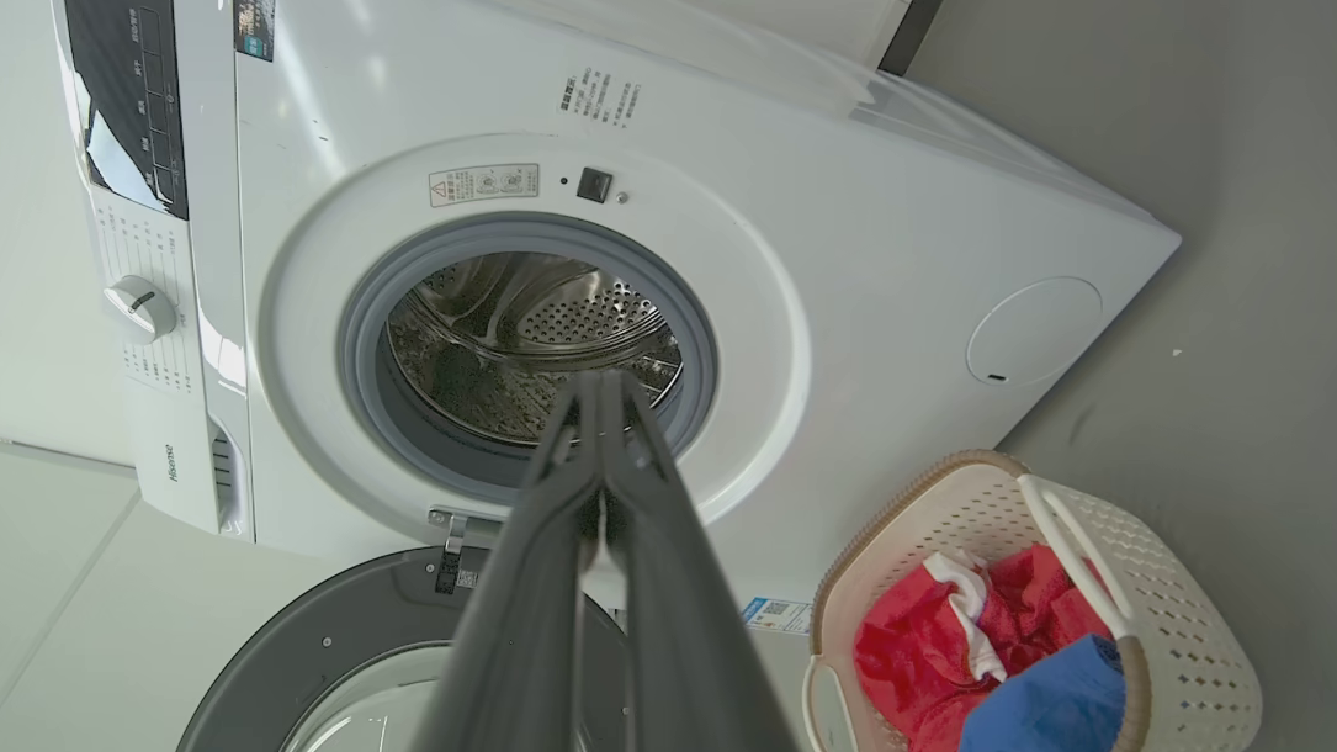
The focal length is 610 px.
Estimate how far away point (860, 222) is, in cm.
44.6
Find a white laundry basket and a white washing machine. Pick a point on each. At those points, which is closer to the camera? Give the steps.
White laundry basket: at (983, 508), depth ≈ 52.5 cm
White washing machine: at (475, 175), depth ≈ 44.2 cm
Depths: 44.2 < 52.5
Closer: white washing machine
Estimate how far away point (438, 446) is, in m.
0.655
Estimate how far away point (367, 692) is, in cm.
56.7
